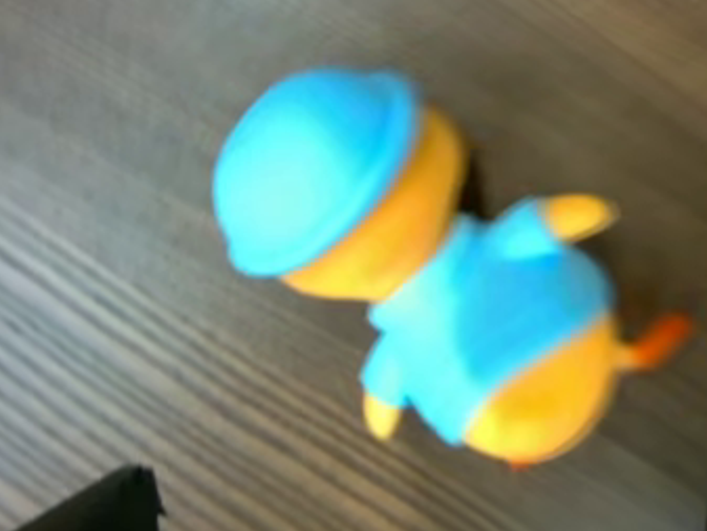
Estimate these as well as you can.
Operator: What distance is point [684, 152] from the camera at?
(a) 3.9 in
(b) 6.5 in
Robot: b
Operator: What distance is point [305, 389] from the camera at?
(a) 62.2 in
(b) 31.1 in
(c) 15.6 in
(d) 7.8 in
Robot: d
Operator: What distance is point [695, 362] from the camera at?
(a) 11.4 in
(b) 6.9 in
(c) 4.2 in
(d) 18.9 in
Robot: b
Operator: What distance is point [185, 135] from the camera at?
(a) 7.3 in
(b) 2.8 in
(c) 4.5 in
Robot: a
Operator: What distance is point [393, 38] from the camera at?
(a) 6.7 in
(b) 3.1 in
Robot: a
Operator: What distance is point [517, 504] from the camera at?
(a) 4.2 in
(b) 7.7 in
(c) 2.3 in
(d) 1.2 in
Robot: b
